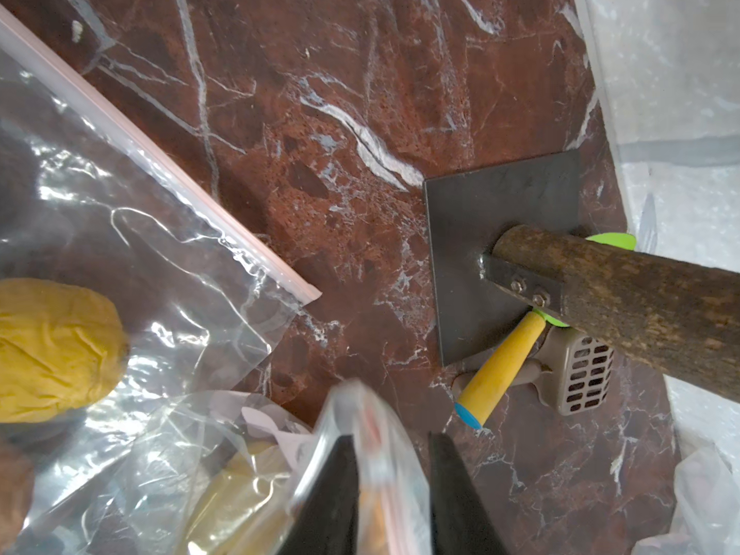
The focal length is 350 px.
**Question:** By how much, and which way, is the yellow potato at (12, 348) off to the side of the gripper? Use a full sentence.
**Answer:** The sideways correction needed to align the end effector with the yellow potato at (12, 348) is 15.3 cm to the left.

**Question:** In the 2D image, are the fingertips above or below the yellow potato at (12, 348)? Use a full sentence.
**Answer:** In the 2D image, the fingertips are below the yellow potato at (12, 348).

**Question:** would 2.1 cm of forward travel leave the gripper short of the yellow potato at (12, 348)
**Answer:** Yep.

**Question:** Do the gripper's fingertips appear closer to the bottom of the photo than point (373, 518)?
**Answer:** Nope.

